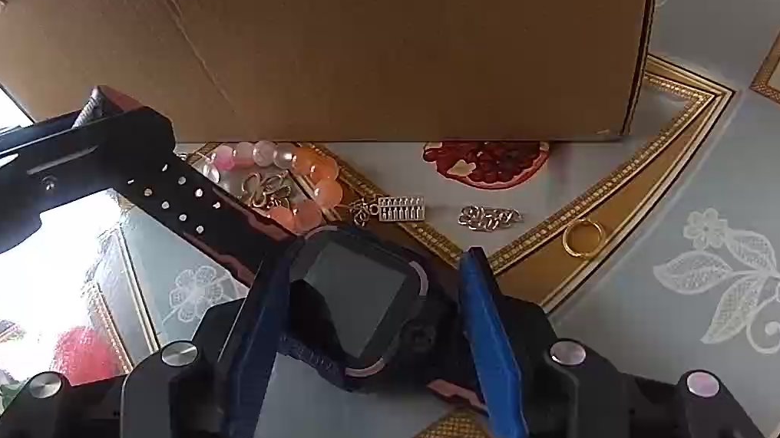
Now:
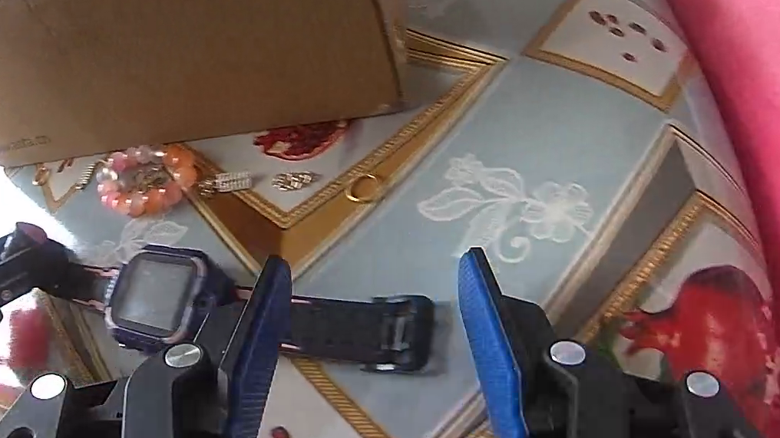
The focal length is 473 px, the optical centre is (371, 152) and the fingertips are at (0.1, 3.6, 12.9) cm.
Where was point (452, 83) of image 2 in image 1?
[675, 112]
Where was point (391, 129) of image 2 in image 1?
[611, 162]
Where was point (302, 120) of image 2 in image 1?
[491, 134]
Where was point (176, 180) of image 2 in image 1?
[313, 197]
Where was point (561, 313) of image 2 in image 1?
out of view
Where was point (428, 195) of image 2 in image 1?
[665, 258]
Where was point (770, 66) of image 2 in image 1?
out of view
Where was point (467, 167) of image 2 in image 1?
[709, 225]
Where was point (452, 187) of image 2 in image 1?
[694, 250]
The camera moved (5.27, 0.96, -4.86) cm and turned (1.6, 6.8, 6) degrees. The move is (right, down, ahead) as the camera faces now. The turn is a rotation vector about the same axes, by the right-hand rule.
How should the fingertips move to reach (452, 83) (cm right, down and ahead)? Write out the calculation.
Same point in image 1: (675, 112)
Lens distortion: too large to triangulate
Depth by eye ≈ 20.1 cm
Right of the camera = (x − centre x) × depth / focal length = (452 − 371) × 20.1 / 473 = 3.4 cm
Down from the camera = (y − centre y) × depth / focal length = (83 − 152) × 20.1 / 473 = -2.9 cm
From the fingertips = (right, down, depth) − fingertips = (3.4, -2.9, 20.1) − (0.1, 3.6, 12.9) = (3.3, -6.5, 7.2) cm
If I closed now, would that point be between the fingertips? no
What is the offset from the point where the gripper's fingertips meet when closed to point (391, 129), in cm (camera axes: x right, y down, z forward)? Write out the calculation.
Same point in image 1: (611, 162)
Lens distortion: too large to triangulate
Depth by eye ≈ 19.7 cm
Right of the camera = (x − centre x) × depth / focal length = (391 − 371) × 19.7 / 473 = 0.8 cm
Down from the camera = (y − centre y) × depth / focal length = (129 − 152) × 19.7 / 473 = -1.0 cm
From the fingertips = (right, down, depth) − fingertips = (0.8, -1.0, 19.7) − (0.1, 3.6, 12.9) = (0.7, -4.6, 6.8) cm
If I closed now, would that point be between the fingertips? no
